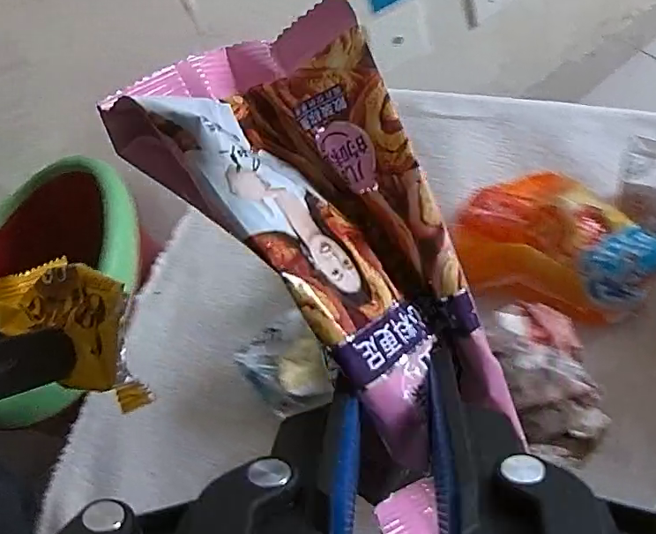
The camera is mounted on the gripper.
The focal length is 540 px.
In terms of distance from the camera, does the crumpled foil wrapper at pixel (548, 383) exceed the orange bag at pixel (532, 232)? no
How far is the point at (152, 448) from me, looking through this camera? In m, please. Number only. 0.315
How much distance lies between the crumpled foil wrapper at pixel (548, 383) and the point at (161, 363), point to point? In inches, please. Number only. 9.6
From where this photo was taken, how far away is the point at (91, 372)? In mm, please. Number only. 167
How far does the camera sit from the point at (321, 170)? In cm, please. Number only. 12.4
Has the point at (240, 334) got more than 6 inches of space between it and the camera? yes
